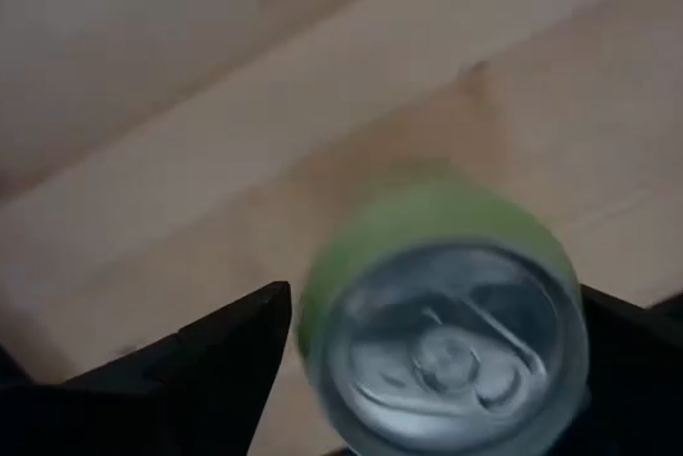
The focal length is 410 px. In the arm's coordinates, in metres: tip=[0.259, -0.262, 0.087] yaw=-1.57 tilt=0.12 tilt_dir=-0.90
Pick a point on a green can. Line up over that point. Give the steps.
Green can: at (442, 331)
Where the gripper would land: (430, 303)
Offset right in the image ≈ -0.001 m
Offset up in the image ≈ 0.004 m
Image right, in the arm's axes = (cos(yaw), sin(yaw)) = (cos(-1.57), sin(-1.57)) = (0.001, -1.000)
Image up, in the arm's axes = (-sin(yaw), cos(yaw)) = (1.000, 0.001)
Move = offset right × image right + offset up × image up = -0.001 × (0.001, -1.000) + 0.004 × (1.000, 0.001) = (0.004, 0.001) m
New position = tip + move = (0.259, -0.262) + (0.004, 0.001) = (0.263, -0.261) m
Distance to move = √(0.004² + 0.001²) = 0.004 m
Lined up to begin with (within 0.02 m)? 0.004 < 0.02, so yes
